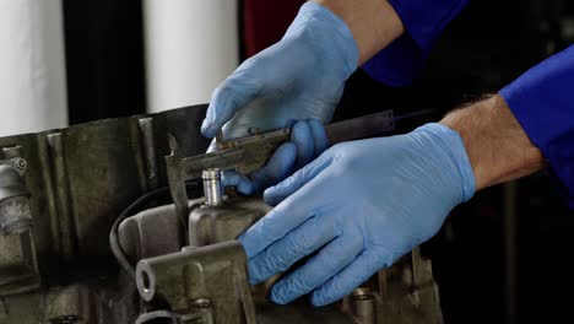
<question>From where this photo was taken, how far away is pixel x=4, y=221 in cm?</question>
<answer>102.7 centimeters, roughly.</answer>
<question>Which has the larger depth value, pixel x=341, y=30 or the blue nitrile glove seen at x=357, y=212?</question>
<answer>The more distant is pixel x=341, y=30.</answer>
<question>How far does the metal cylinder seen at x=212, y=187 sit from the metal tool seen at x=264, y=150 in cm?</question>
<answer>7.9 centimeters or so.</answer>
<question>Give me the depth of the metal tool. (in cm)</question>
<answer>The camera is 113.1 centimeters from the metal tool.</answer>
<question>Compute the depth of the metal cylinder seen at x=212, y=187 in camera coordinates. (in cm)</question>
<answer>I'd estimate 107.0 centimeters.</answer>
<question>need distance the blue nitrile glove seen at x=357, y=212 to pixel x=444, y=128
(in cm)</question>
<answer>14.3 centimeters or so.</answer>
<question>What's the depth to pixel x=52, y=270 in cm?</question>
<answer>The camera is 112.3 centimeters from pixel x=52, y=270.</answer>
